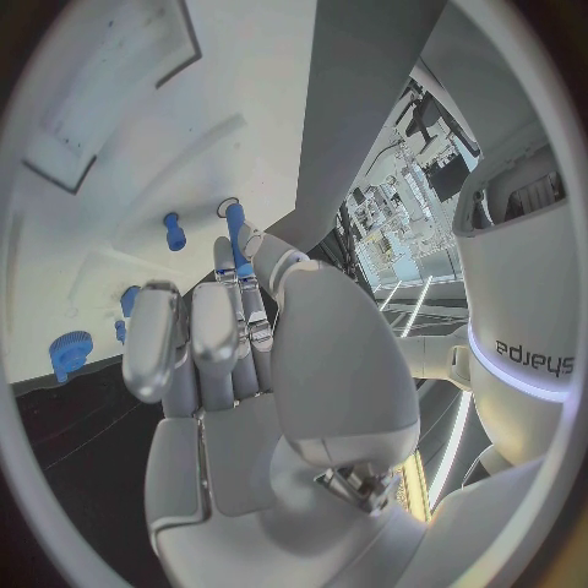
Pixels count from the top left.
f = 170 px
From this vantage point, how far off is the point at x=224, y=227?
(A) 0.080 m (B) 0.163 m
(B)
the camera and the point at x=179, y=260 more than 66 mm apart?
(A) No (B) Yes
(B)
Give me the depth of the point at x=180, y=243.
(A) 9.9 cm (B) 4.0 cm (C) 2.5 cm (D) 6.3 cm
(A)
